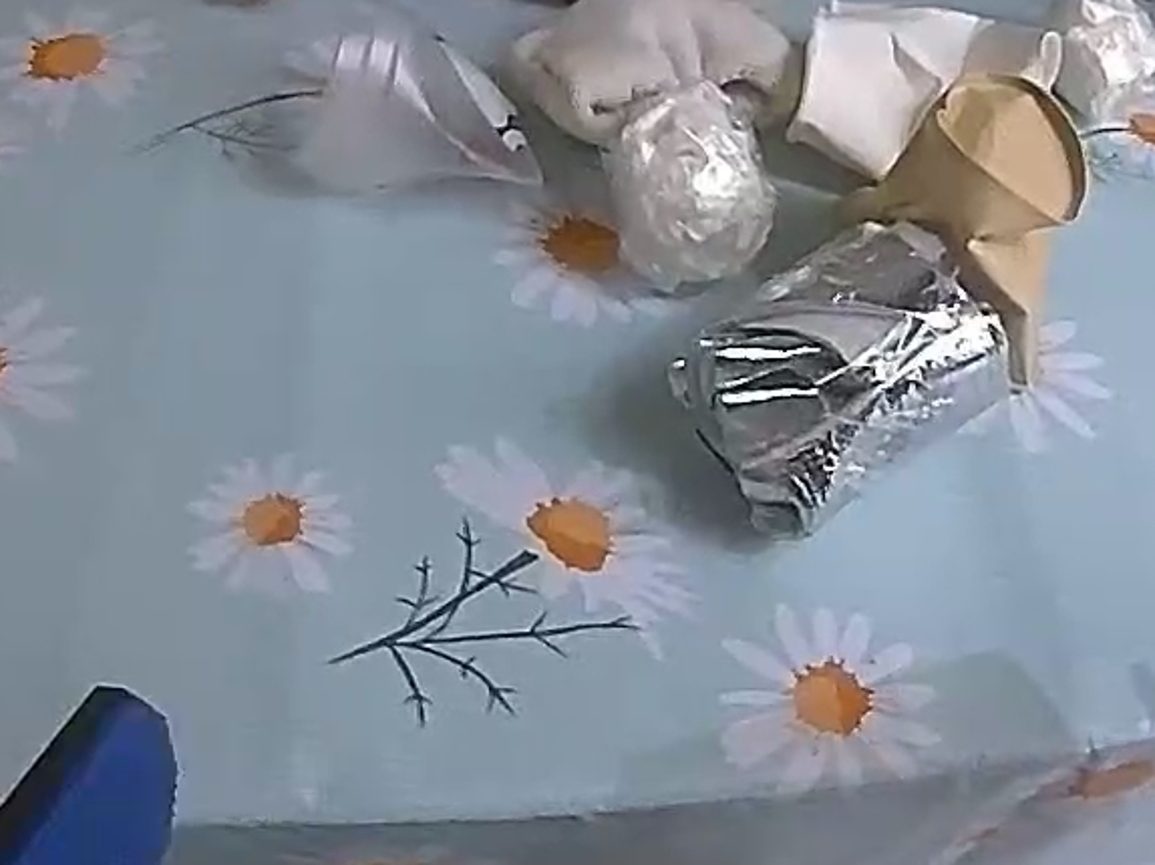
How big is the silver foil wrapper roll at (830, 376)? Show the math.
True size ~ 7.4 cm
Endpoints: (716, 454), (964, 286)
Size in the image = sqrt((964 - 716)**2 + (454 - 286)**2) = 300 px
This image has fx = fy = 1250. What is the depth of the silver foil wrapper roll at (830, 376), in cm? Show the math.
Distance from the camera = focal length * true size / size in the image = 1250 * 7.4 / 300 = 30.8 cm
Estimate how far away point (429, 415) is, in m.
0.322
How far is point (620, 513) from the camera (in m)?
0.314
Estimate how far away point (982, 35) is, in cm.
41.1
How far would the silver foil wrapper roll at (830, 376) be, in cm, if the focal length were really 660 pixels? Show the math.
Distance from the camera = focal length * true size / size in the image = 660 * 7.4 / 300 = 16.3 cm
